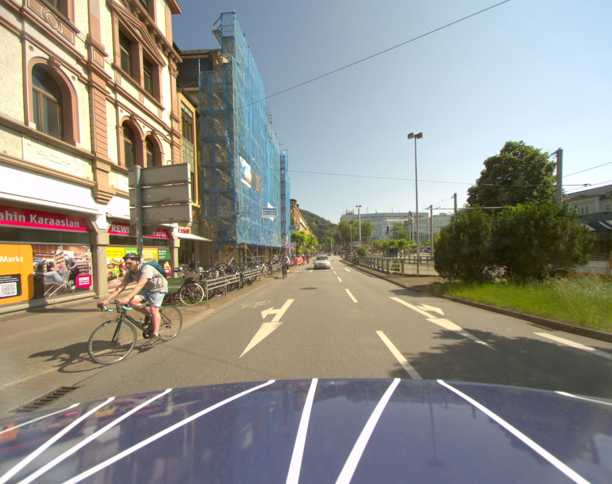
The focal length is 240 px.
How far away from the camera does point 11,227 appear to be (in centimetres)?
709

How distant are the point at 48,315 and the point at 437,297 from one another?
40.7 ft

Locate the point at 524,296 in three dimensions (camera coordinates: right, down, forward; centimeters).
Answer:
(618, 153, 655)

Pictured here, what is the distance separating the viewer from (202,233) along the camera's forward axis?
65.5 feet

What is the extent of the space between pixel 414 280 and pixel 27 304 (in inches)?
584

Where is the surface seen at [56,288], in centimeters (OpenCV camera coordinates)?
(-794, 151, 801)

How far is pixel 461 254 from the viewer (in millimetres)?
9054

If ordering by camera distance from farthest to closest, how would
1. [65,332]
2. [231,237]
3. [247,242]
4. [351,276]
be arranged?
[247,242] > [231,237] > [351,276] > [65,332]

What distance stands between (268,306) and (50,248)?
22.9 ft

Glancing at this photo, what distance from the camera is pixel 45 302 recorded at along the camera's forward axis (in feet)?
25.2

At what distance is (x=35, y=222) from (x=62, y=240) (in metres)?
2.26

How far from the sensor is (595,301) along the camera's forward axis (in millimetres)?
4982

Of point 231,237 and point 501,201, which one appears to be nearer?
point 231,237

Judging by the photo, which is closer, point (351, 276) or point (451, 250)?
point (451, 250)

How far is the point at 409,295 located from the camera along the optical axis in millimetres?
9295

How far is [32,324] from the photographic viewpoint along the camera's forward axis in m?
6.45

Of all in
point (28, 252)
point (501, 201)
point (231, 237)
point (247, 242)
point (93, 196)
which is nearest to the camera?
point (28, 252)

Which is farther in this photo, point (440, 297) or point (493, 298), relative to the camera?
point (440, 297)

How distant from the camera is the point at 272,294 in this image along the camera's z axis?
35.6ft

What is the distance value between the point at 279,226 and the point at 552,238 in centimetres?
3033

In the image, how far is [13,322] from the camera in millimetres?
6664

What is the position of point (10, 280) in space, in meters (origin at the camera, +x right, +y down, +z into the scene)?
(-8.07, 1.07, 6.93)

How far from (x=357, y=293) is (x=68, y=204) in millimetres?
10599
